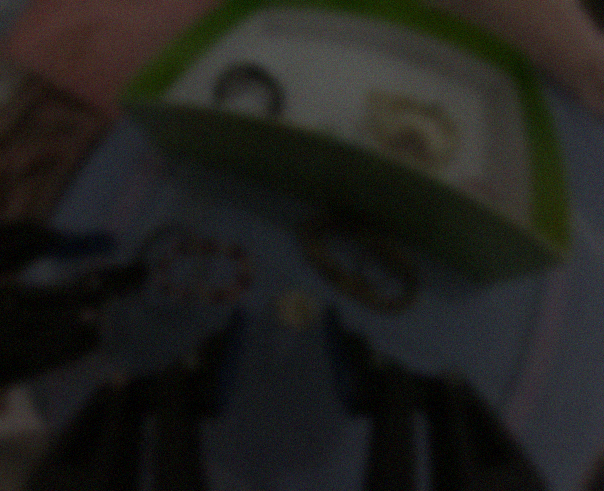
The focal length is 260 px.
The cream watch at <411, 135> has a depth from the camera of 128mm.
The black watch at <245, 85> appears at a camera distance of 187mm.
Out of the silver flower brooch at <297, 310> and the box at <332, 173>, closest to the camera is the box.
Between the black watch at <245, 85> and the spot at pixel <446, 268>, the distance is 210mm.
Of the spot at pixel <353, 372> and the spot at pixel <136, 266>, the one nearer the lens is the spot at pixel <353, 372>.
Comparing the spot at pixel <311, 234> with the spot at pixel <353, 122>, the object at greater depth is the spot at pixel <353, 122>.
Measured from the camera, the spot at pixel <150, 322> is 147mm away.
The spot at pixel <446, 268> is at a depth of 143mm.
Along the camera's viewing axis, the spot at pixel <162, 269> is 156mm out.
